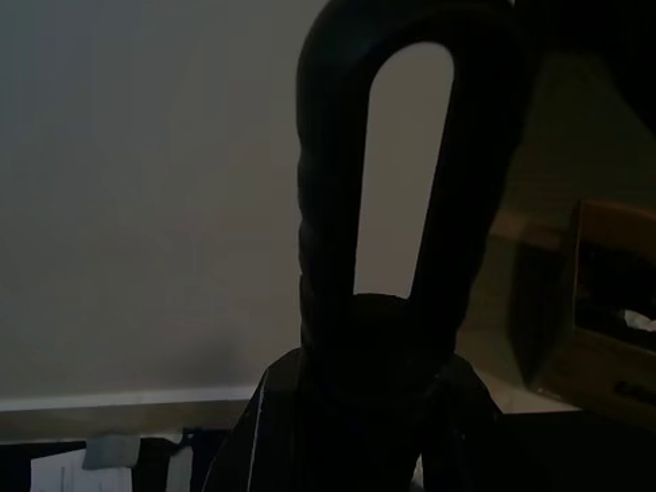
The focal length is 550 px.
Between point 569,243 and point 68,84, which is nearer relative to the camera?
point 68,84

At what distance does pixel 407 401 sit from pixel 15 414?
84.6 cm

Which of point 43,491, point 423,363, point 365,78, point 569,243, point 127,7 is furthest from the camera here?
point 569,243

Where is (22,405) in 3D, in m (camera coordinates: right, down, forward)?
(-0.433, 0.224, 0.747)

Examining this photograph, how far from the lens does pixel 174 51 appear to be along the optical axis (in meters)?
0.42

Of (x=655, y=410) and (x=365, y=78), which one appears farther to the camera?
(x=655, y=410)

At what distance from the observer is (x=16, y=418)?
2.491 feet

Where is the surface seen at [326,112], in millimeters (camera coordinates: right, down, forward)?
(0, -14, 59)

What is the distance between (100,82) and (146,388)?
0.47 m

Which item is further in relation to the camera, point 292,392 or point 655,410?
point 655,410

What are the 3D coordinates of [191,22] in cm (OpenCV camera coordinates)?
(-10.1, -16.5, 40.6)

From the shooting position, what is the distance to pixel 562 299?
856 mm

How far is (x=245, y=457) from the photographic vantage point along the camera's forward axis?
0.232ft

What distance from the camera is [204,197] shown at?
0.52 metres

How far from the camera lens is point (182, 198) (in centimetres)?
51.7

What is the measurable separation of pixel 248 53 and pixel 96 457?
62.2 cm

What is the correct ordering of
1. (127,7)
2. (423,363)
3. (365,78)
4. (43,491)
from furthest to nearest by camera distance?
(43,491)
(127,7)
(423,363)
(365,78)

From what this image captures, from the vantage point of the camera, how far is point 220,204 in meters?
0.53

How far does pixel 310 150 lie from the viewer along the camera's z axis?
0.06 meters

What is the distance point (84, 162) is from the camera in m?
0.48

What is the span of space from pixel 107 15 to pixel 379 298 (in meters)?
0.40

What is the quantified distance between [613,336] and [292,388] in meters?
0.89

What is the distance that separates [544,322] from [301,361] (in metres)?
0.92
